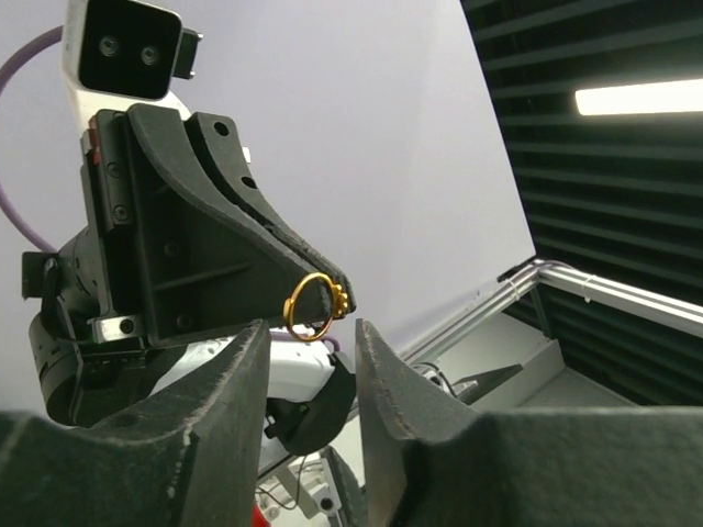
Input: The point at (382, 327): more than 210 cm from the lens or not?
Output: Nope
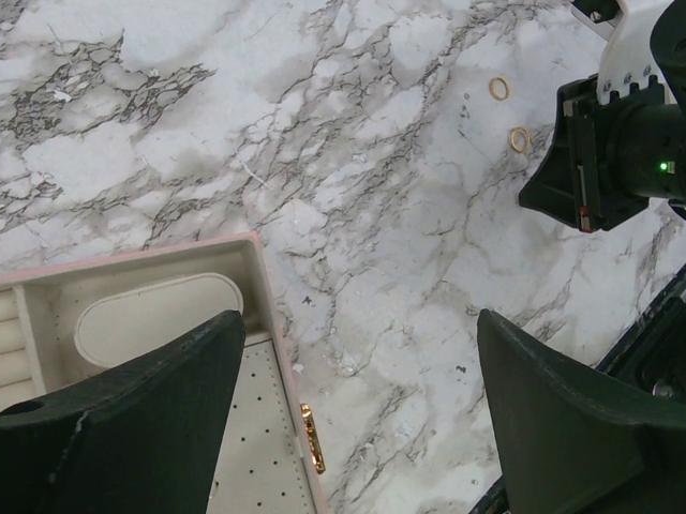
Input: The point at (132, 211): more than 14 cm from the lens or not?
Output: Yep
